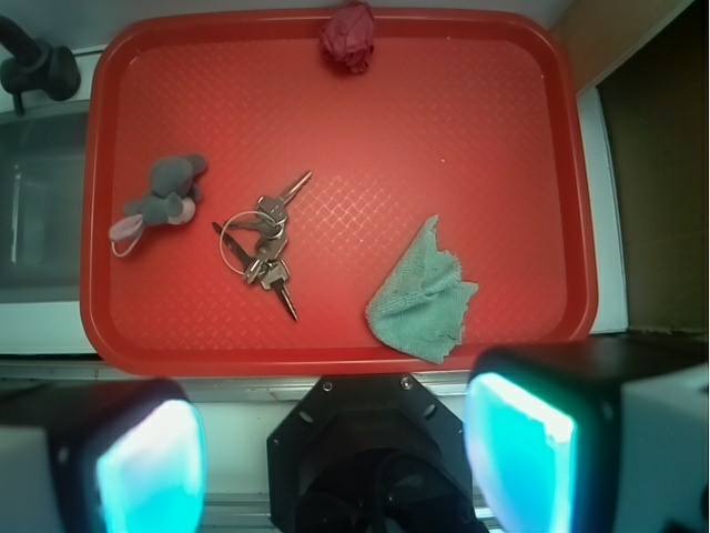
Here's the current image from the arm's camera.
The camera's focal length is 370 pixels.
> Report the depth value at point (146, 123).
Along the camera's viewing axis, point (146, 123) is 298 mm out.
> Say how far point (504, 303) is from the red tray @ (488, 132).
A straight line from point (504, 303) to the red tray @ (488, 132) would be 143 mm long.
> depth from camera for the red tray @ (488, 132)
The distance from the camera to the red tray @ (488, 132) is 302 mm.
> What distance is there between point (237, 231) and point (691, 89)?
Straight-line distance, point (237, 231) to point (691, 89): 343 mm.
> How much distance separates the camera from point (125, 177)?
In camera coordinates, point (125, 177) has a depth of 292 mm.
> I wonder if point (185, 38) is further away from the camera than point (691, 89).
Yes
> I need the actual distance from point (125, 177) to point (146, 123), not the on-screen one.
Measured in 3D, the distance from point (125, 177) to point (146, 123) is 49 mm.
